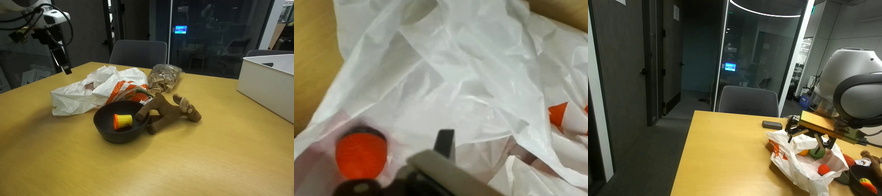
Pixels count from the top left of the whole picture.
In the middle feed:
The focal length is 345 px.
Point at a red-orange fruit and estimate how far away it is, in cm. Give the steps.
Location: (361, 156)
Edges: (335, 152), (387, 152)
Size in the image = 387 - 335 = 52 px
Actual size ≈ 4.4 cm
Depth = focal length · actual size / size in the image = 345 · 4.4 / 52 = 29.2 cm
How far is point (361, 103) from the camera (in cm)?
28.0
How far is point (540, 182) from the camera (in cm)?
30.6
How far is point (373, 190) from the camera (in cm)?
10.1
